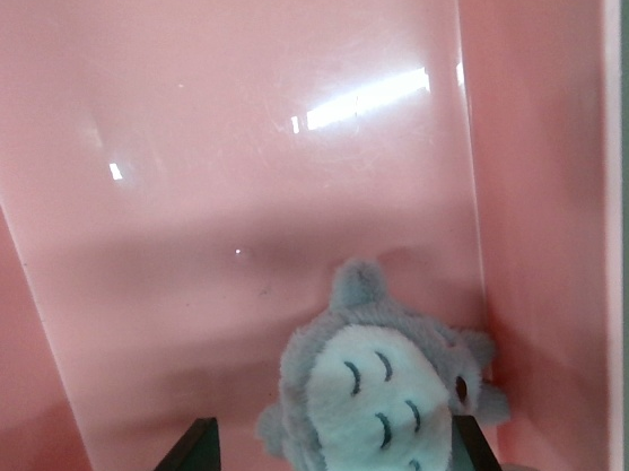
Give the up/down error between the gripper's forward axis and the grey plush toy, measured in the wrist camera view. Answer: Should be 1.0 inches up.
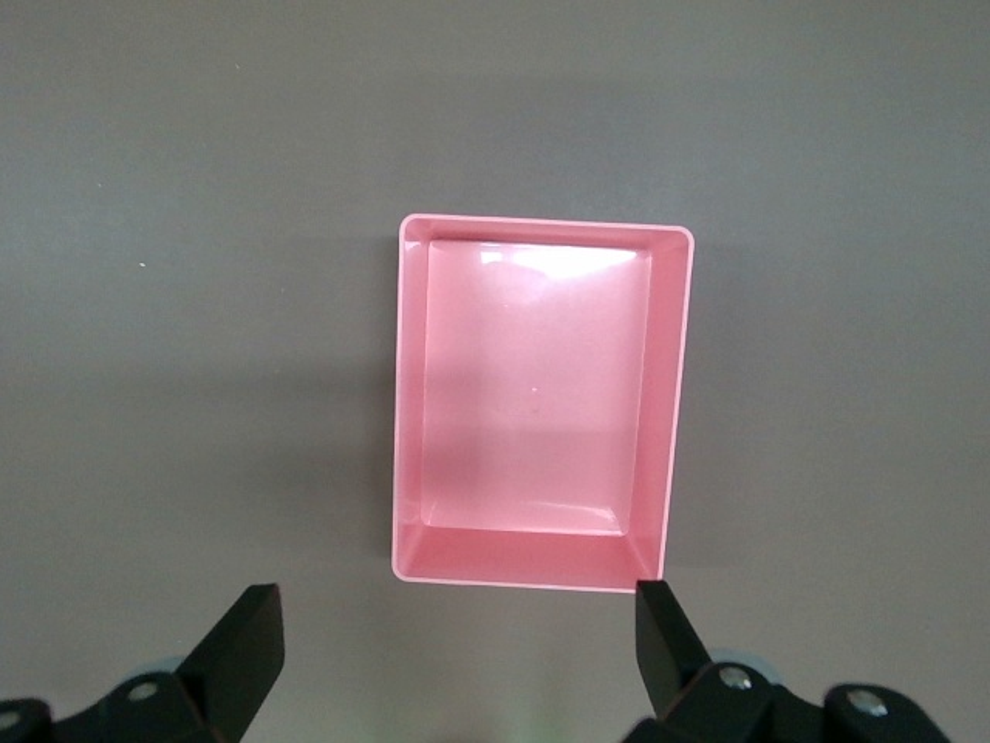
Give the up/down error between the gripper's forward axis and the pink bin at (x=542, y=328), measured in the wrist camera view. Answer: Should be 2.1 inches up.
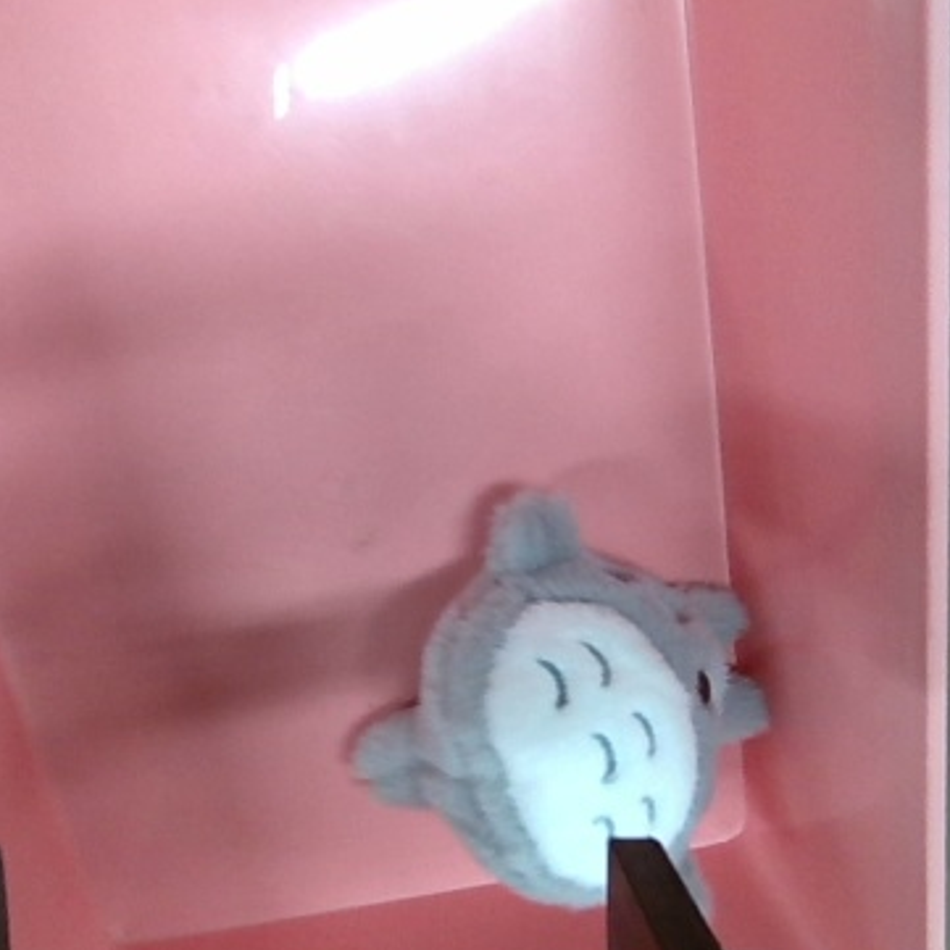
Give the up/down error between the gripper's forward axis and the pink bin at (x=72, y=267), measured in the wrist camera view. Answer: Should be 4.1 inches up.
